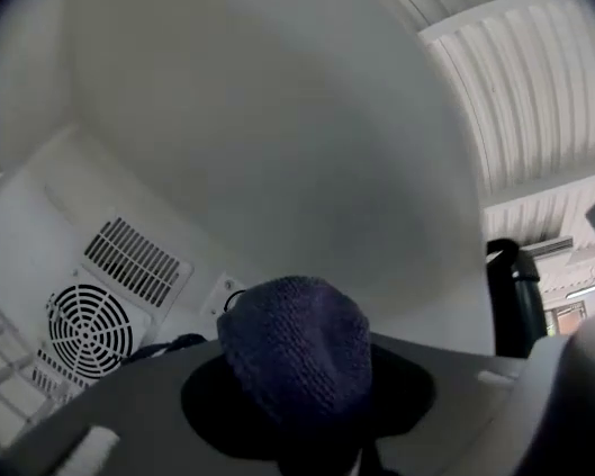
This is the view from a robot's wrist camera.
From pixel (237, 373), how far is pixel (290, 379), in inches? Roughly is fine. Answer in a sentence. From pixel (237, 373) to pixel (290, 379) it is 1 in.
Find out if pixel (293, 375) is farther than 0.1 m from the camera Nope.
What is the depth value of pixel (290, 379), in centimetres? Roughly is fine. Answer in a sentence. The z-distance from the camera to pixel (290, 379) is 6 cm.
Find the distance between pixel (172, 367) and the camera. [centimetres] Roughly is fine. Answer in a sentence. The camera is separated from pixel (172, 367) by 7 cm.
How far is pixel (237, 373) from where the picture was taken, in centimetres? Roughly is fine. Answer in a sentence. The range from the camera to pixel (237, 373) is 7 cm.
